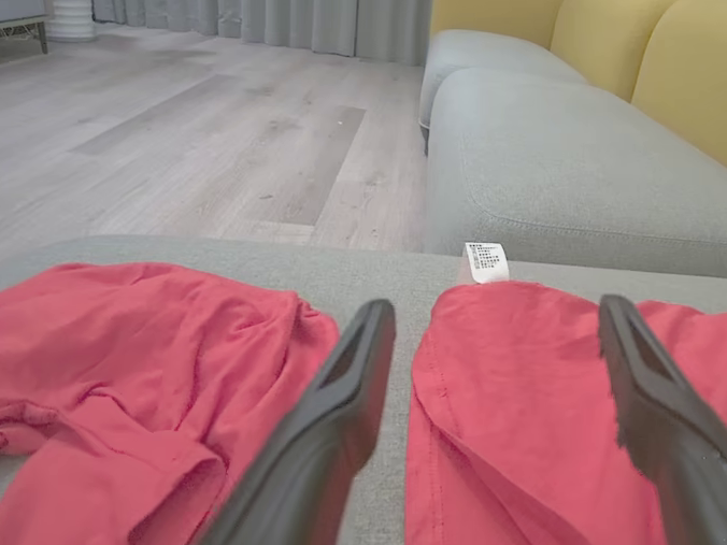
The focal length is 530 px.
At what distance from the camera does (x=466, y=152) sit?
2.789ft

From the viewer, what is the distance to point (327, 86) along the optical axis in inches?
105.18

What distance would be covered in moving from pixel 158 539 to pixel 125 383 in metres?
0.098

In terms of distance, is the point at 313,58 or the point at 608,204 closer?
the point at 608,204

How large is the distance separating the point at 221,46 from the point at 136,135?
69.27 inches

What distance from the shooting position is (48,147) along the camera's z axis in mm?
1667

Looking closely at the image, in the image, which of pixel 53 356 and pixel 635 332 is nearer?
pixel 635 332

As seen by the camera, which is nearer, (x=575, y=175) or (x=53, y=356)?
(x=53, y=356)

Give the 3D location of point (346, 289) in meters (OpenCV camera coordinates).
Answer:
(-0.010, 0.013, 0.398)

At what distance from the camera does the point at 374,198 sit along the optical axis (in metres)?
1.513

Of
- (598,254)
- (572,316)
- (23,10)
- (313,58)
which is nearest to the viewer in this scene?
(572,316)

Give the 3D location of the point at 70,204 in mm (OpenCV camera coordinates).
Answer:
(-651, -155, 1365)

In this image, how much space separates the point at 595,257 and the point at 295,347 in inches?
18.53

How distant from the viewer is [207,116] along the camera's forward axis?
2.052 metres

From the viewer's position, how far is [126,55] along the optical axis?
112.10 inches

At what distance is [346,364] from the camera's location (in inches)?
3.59

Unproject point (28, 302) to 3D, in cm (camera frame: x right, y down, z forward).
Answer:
(-16.8, 1.5, 31.2)

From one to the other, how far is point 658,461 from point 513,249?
58.4 centimetres

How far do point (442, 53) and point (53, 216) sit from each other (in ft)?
4.337

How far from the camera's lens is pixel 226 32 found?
143.01 inches

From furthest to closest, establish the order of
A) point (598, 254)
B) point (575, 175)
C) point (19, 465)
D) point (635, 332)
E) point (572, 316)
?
point (575, 175) → point (598, 254) → point (572, 316) → point (19, 465) → point (635, 332)

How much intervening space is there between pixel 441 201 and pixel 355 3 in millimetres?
3111

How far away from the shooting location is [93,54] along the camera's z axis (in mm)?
2797
